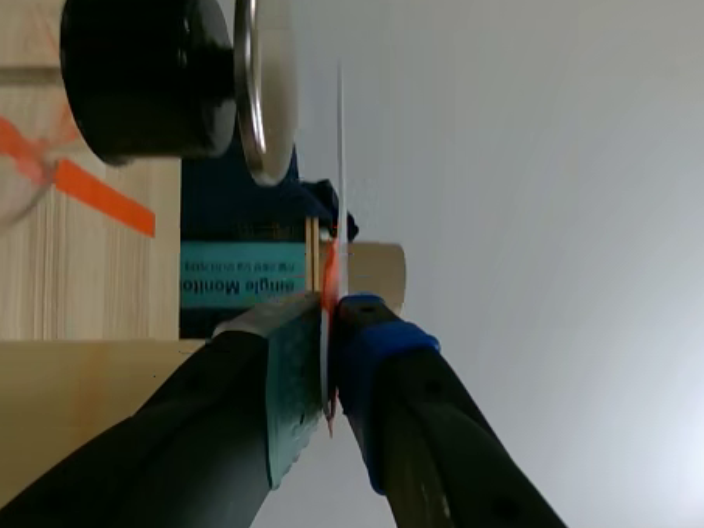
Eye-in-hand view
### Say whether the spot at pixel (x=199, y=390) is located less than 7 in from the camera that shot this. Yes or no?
Yes

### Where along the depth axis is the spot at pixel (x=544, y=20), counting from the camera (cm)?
93.2 cm

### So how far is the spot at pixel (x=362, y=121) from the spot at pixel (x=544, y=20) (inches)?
12.7 in

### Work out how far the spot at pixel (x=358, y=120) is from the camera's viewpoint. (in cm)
103.2 cm

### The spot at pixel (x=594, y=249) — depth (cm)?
116.3 cm

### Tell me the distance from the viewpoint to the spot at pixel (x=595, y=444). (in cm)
153.6 cm

